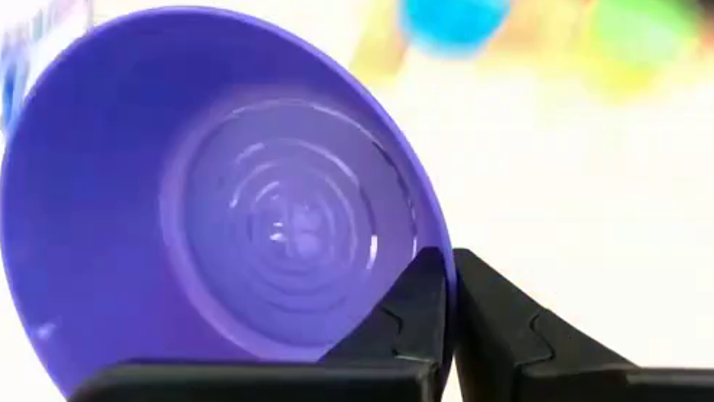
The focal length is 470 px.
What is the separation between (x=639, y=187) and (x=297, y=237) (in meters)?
0.398

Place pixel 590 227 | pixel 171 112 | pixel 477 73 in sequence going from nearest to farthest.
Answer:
pixel 171 112, pixel 590 227, pixel 477 73

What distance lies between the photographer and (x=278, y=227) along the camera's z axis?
147 millimetres

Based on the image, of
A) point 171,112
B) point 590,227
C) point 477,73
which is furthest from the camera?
point 477,73

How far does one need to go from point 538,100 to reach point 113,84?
16.24 inches

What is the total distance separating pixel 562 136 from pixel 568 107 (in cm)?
4.3

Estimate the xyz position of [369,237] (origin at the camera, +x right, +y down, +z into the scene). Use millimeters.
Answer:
(4, 11, 140)

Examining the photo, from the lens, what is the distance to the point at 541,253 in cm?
36.8

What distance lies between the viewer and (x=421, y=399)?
0.117 ft

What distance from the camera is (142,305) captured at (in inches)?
5.84

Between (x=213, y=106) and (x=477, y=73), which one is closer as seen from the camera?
(x=213, y=106)

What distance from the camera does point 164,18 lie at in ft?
0.376

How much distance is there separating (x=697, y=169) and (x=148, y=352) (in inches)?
20.25

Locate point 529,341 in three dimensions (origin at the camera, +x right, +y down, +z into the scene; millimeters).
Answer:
(24, 19, 63)

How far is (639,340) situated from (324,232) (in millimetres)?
321

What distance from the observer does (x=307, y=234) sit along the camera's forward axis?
14.5 cm

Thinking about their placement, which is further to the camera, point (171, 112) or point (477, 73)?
point (477, 73)

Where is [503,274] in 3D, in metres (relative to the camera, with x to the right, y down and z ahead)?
(0.114, 0.056, 0.354)

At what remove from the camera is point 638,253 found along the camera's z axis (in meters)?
0.384

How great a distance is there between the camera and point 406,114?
41.2 cm

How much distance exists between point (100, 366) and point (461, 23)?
0.452 m

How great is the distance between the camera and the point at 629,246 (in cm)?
38.6

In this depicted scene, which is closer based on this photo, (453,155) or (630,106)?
(453,155)
